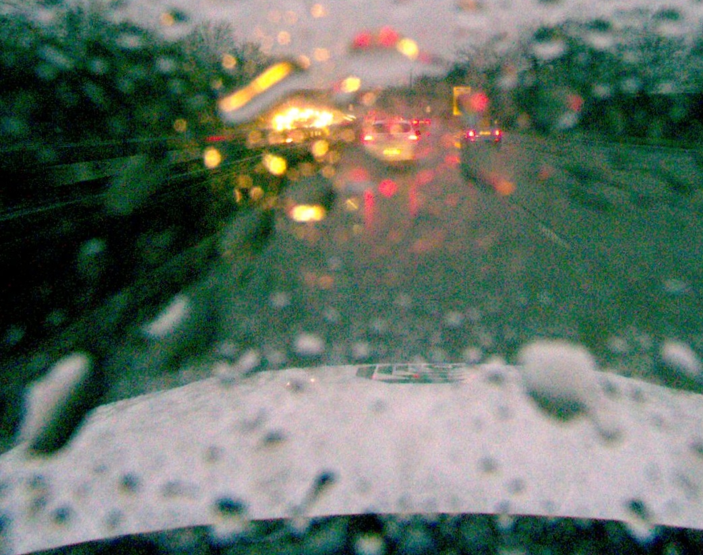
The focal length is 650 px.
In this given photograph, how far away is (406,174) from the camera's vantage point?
18474 millimetres

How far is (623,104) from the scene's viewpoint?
50.2m

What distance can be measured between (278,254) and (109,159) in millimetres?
2410

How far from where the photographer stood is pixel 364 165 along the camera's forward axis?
18.6 m

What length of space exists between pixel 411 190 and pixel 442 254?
11.3 m

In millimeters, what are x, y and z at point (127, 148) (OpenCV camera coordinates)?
(-2766, -1585, 8164)

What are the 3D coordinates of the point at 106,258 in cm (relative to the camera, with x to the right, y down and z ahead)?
(-251, -23, 710)

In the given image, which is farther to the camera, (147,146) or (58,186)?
(147,146)

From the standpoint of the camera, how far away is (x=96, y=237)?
26.4 ft

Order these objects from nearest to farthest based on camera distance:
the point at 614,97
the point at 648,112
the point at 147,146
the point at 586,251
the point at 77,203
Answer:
the point at 77,203, the point at 586,251, the point at 147,146, the point at 648,112, the point at 614,97

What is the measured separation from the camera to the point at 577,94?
5900 centimetres

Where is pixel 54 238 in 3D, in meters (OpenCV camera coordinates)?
(-2.77, -0.41, 6.44)

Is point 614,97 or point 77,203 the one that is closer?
point 77,203

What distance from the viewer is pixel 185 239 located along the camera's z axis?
800 cm

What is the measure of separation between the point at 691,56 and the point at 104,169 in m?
44.8

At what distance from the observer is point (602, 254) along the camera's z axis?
7204 mm

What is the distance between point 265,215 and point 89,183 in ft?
9.31

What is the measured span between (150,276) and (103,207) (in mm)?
1235

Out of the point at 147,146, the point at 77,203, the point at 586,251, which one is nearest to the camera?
the point at 77,203

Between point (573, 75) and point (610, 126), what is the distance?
995cm

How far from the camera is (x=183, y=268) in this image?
6828mm

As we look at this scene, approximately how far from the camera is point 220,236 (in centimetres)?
854

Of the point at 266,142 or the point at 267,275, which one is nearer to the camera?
the point at 267,275
